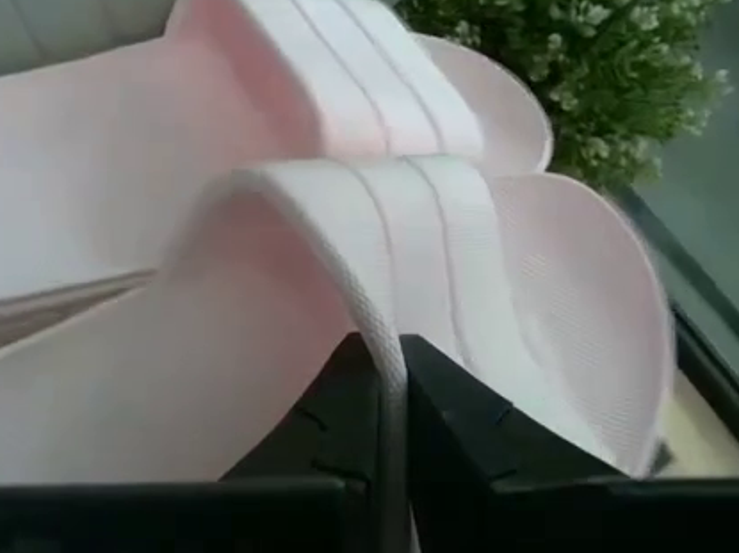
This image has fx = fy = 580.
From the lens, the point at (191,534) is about 1.4 inches away.
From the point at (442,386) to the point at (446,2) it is 9.8 inches.
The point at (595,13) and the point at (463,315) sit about 7.6 inches from each other.
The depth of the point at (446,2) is 11.0 inches.
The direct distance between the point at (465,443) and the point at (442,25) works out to 10.3 inches.
